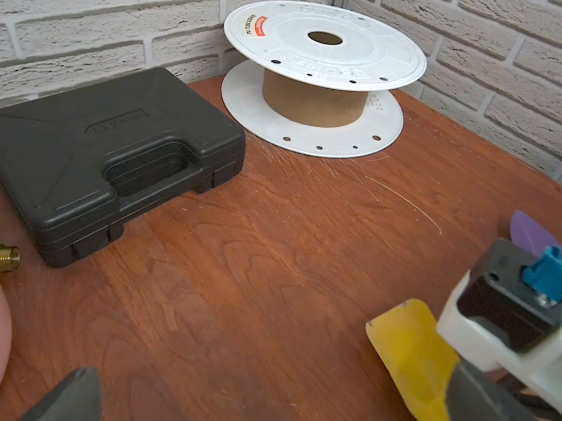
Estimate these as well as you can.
> which way to nudge the arm for the brass fitting at (6,257), left or right
For the brass fitting at (6,257), it's left.
> Would moving the gripper 10 centimetres in its pointing direction leave it still before the brass fitting at (6,257)? (Y/N)
Y
